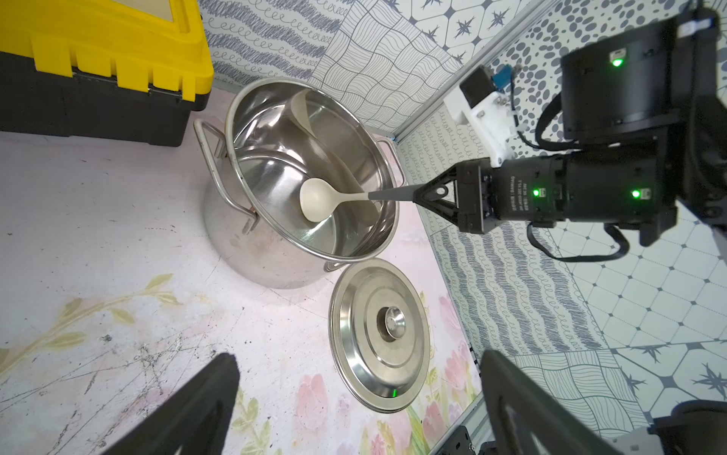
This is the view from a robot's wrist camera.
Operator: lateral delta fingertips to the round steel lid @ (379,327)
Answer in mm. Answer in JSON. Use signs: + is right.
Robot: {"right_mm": 42}
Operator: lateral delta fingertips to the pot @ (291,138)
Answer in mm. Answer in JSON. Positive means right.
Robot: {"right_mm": -123}
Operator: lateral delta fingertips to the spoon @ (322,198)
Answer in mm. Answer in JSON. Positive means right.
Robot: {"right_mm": -71}
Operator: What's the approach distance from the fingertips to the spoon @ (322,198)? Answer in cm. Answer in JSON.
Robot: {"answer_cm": 40.3}
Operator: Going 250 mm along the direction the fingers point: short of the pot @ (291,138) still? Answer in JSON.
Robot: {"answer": true}
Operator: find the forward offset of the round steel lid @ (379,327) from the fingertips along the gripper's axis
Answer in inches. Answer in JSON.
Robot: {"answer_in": 11.3}
